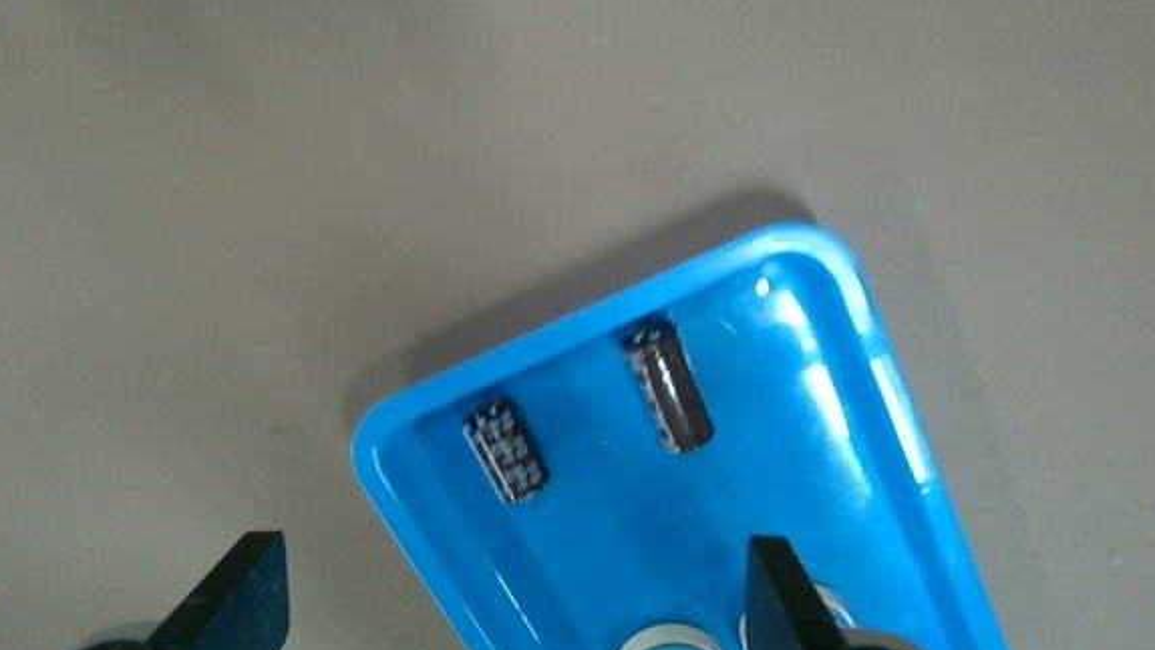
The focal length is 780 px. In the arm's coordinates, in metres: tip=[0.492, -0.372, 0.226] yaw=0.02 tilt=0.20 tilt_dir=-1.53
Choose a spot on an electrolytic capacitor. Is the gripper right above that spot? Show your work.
Electrolytic capacitor: pixel (500, 435)
Where the gripper would land: (541, 272)
Offset right in the image ≈ -0.021 m
Offset up in the image ≈ -0.075 m
Image right, in the arm's axes = (cos(yaw), sin(yaw)) = (cos(0.02), sin(0.02)) = (1.000, 0.020)
Image up, in the arm's axes = (-sin(yaw), cos(yaw)) = (-0.020, 1.000)
Move = offset right · image right + offset up · image up = -0.021 · (1.000, 0.020) + (-0.075) · (-0.020, 1.000) = (-0.019, -0.075) m
Target = tip + move = (0.492, -0.372) + (-0.019, -0.075) = (0.473, -0.447) m
Distance to move = √((-0.019)² + (-0.075)²) = 0.077 m
Lined up (within 0.02 m)? 0.077 ≥ 0.02, so no
